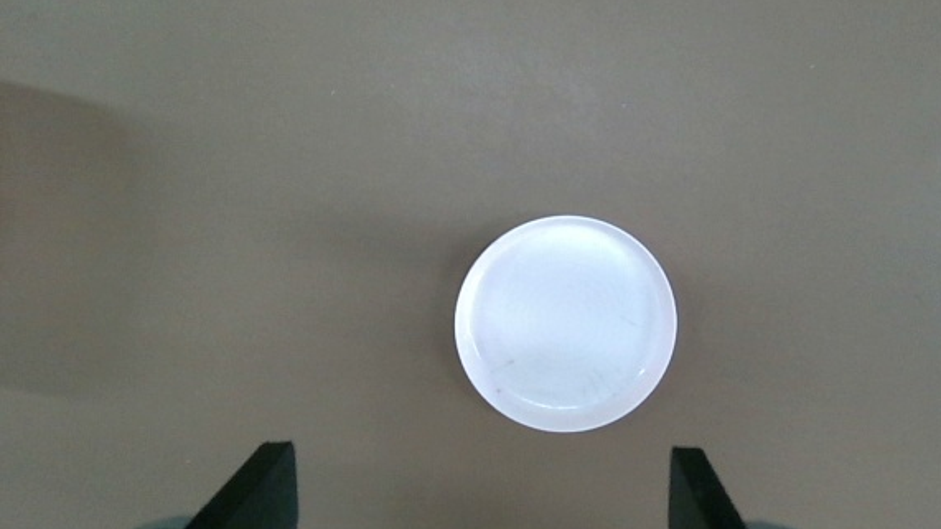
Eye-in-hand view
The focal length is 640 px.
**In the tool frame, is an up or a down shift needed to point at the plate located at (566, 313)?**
down

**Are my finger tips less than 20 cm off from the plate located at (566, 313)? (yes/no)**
no

